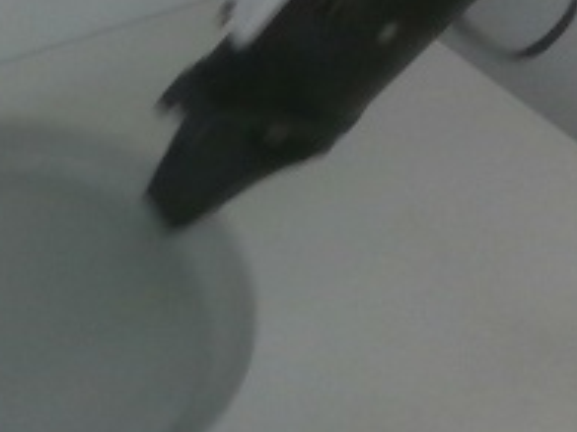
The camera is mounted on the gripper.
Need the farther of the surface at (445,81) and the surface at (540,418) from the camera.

The surface at (445,81).

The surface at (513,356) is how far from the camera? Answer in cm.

About 69.7 centimeters.

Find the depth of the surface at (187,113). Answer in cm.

About 50.2 centimeters.

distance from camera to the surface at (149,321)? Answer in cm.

About 53.4 centimeters.

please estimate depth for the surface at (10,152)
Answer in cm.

About 57.1 centimeters.

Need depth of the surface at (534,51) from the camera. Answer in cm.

About 103.9 centimeters.

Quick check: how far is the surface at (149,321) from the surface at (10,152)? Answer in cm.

About 10.3 centimeters.

